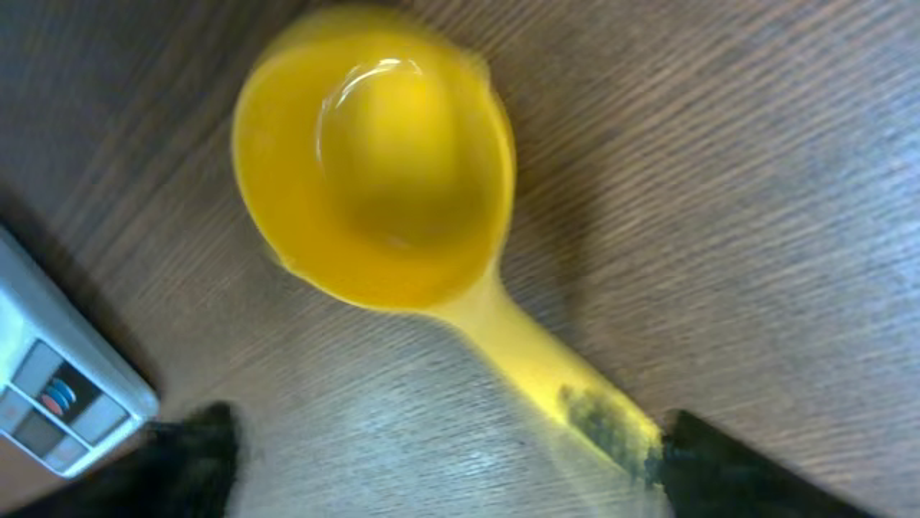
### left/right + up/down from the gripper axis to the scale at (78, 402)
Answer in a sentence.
Move 199 mm left and 98 mm down.

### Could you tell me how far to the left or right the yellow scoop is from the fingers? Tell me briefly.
Something like 22 mm left.

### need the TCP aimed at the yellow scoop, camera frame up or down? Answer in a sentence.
It's up.

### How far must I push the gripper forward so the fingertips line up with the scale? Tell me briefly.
About 116 mm.

